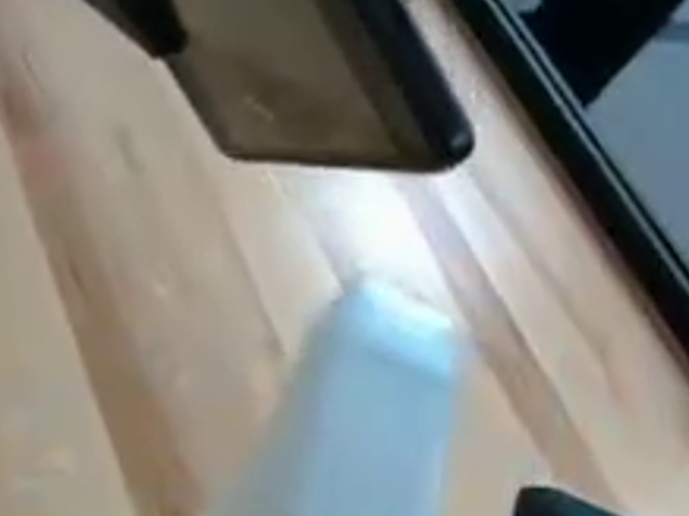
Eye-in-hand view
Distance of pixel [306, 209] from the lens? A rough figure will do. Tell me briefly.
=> Looks like 52 cm.
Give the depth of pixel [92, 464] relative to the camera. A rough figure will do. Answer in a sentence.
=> It's about 37 cm away.
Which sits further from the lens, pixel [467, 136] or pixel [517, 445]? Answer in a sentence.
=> That's pixel [517, 445].
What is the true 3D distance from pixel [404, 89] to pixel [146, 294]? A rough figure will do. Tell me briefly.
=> Looks like 21 cm.
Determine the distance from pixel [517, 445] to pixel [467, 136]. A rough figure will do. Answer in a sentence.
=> I get 25 cm.
